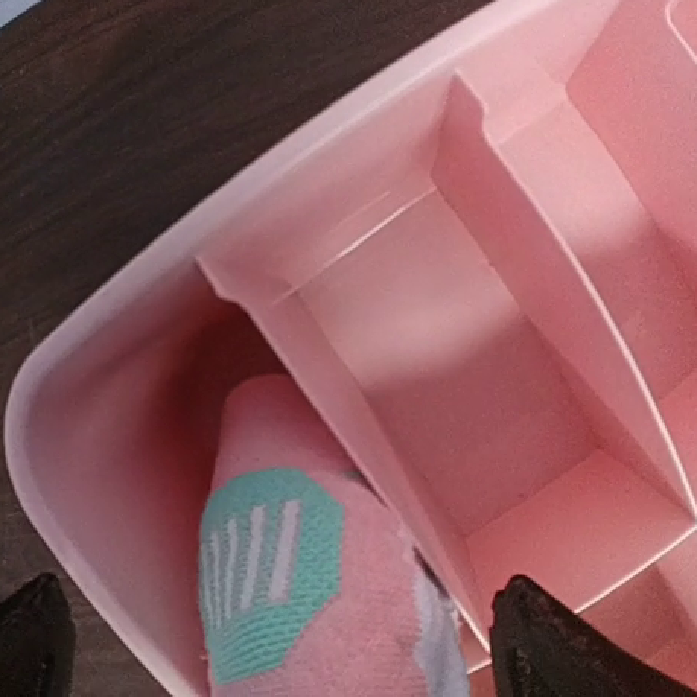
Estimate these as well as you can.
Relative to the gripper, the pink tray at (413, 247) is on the right.
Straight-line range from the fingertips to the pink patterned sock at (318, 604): 2 centimetres.
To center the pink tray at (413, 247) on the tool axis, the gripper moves 4 centimetres right and 5 centimetres up.
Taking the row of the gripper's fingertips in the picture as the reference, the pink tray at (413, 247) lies above it.
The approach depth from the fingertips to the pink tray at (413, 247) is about 9 centimetres.
